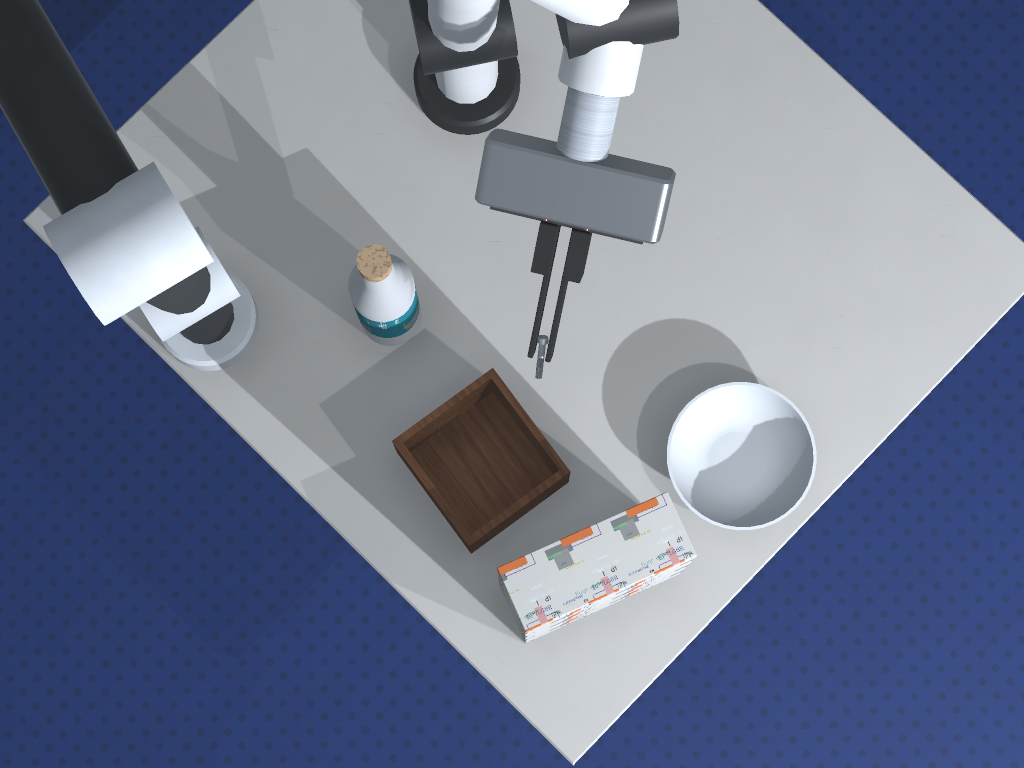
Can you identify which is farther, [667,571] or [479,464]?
[479,464]

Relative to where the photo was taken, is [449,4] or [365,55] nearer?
[449,4]

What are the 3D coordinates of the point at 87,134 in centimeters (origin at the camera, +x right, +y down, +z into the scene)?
(-27.0, -15.9, 129.3)

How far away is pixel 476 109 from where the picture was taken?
1.986 m

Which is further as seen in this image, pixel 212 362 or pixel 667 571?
pixel 212 362

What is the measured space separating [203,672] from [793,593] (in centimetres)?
75.1

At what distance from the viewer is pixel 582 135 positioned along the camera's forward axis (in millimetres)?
1612

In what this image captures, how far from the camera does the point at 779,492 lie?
1941 millimetres

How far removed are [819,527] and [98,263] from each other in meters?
1.510

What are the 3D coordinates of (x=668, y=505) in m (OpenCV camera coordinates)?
(0.135, 0.105, 1.755)

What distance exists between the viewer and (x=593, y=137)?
161.3 centimetres

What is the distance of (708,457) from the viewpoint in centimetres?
195.7

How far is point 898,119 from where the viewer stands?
105.60 inches

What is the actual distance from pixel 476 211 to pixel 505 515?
0.321m

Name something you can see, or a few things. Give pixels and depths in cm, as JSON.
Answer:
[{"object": "box", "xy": [596, 567], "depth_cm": 174.6}, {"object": "bottle", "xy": [384, 296], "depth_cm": 181.7}]

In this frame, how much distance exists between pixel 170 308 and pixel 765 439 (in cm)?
61.8

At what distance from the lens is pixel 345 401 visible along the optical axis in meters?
1.972

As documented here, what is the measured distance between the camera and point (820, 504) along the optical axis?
1.953m
